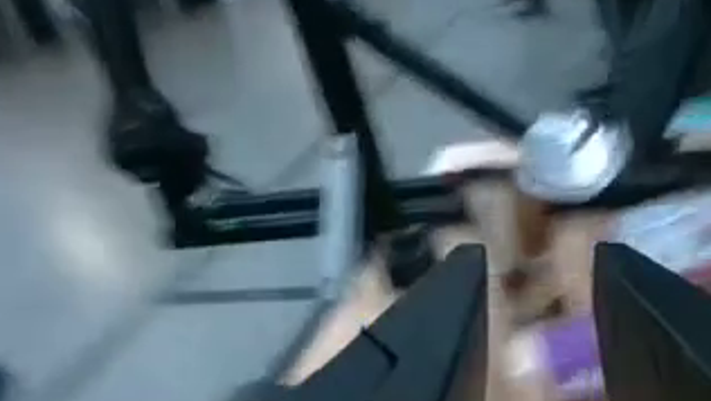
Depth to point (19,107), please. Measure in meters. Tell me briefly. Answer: About 5.44 m.
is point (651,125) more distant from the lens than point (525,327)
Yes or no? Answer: no
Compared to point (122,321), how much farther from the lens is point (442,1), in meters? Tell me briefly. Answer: The gap is 2.26 m.
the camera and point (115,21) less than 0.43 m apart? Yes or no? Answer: no
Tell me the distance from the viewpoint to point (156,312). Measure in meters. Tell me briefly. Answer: Its depth is about 2.76 m.
